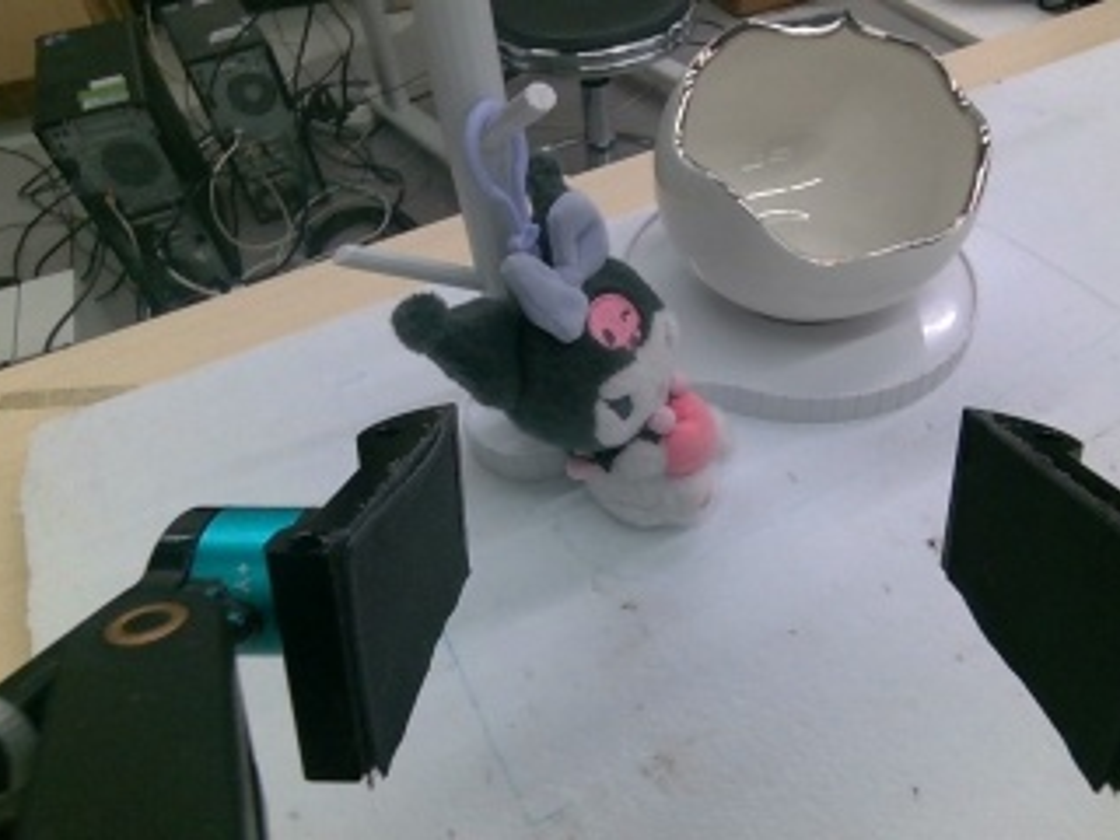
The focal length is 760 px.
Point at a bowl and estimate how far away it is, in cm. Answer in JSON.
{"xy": [820, 145], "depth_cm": 36.2}
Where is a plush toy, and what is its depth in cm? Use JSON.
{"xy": [558, 351], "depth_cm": 22.3}
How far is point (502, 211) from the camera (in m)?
0.220
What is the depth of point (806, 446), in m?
0.310
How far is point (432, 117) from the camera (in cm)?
179.5
